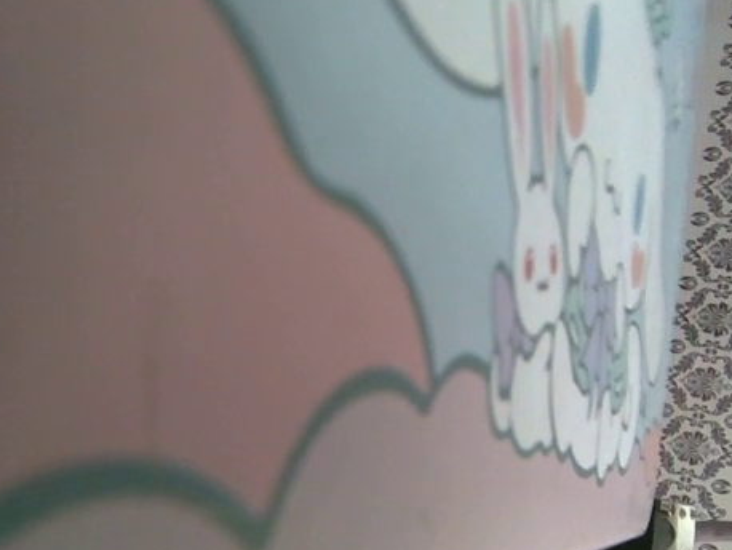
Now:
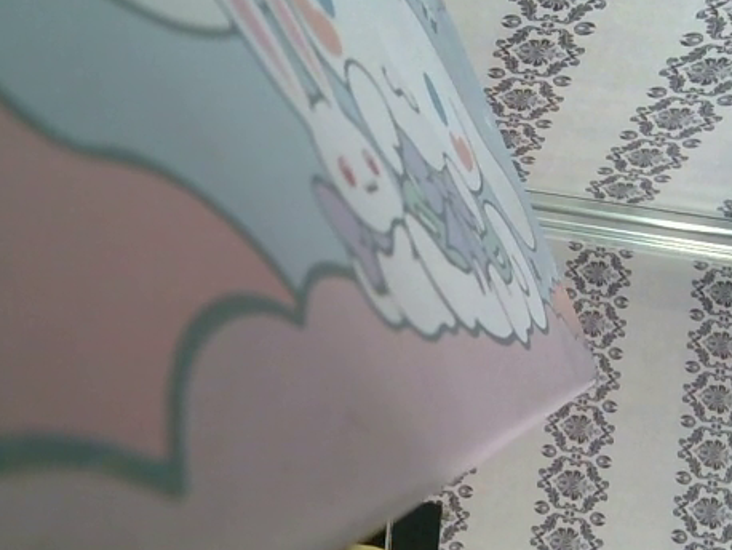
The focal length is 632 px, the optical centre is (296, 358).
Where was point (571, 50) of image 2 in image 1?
out of view
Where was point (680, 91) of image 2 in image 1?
out of view
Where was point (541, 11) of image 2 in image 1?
out of view
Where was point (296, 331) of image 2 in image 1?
moved
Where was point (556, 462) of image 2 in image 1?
out of view
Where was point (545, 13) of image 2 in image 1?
out of view
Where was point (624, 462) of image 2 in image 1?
out of view
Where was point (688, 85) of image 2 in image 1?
out of view
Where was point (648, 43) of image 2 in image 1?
out of view
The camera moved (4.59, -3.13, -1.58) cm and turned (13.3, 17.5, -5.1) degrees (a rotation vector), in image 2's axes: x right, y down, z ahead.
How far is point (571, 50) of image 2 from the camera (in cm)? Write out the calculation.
In image 1: out of view, so can't triangulate
Depth ~ 51.1 cm
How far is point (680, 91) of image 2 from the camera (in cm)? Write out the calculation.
In image 1: out of view, so can't triangulate
Depth ~ 52.6 cm
